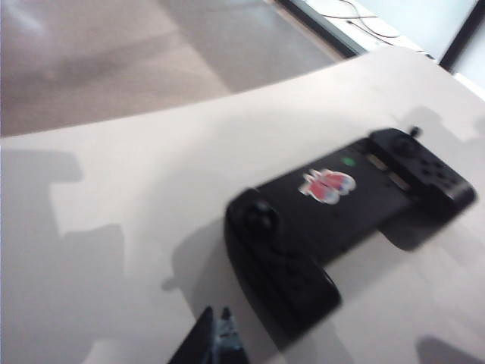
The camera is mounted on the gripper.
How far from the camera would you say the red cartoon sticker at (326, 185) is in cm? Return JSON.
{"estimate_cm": 29.6}
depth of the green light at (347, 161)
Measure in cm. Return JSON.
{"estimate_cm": 31.8}
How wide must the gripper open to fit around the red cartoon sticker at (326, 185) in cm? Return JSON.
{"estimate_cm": 3.9}
